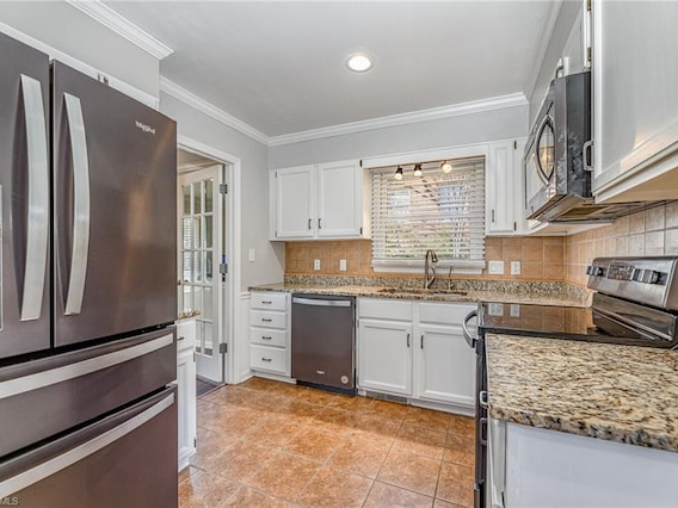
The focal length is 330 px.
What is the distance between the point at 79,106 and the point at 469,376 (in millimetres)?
2513

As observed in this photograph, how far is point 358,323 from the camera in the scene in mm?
2676

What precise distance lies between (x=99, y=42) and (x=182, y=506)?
225 centimetres

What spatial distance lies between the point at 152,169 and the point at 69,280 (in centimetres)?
53

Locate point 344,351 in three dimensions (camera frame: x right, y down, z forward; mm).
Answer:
(49, 792, 2681)

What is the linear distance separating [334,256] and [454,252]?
1196mm

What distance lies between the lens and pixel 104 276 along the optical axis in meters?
1.15

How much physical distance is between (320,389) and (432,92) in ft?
8.41

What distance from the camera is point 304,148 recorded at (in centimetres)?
332

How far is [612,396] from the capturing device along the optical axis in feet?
2.22

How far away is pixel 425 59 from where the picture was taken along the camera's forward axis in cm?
203

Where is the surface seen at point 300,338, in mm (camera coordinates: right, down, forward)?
(-329, 726, 2853)

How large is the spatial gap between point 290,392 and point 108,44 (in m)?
2.60

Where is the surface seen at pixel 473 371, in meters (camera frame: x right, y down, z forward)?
(0.95, 0.83, 2.29)

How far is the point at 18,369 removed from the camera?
91cm

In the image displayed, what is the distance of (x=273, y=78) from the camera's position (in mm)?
2286

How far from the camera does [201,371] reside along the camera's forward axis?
3.17m

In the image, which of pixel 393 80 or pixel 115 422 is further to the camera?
pixel 393 80

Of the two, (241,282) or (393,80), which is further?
(241,282)

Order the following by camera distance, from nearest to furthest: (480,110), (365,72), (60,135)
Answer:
(60,135) → (365,72) → (480,110)

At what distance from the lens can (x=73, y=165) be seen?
3.46 feet

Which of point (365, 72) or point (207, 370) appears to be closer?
point (365, 72)

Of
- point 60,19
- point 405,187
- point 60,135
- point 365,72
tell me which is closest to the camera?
point 60,135
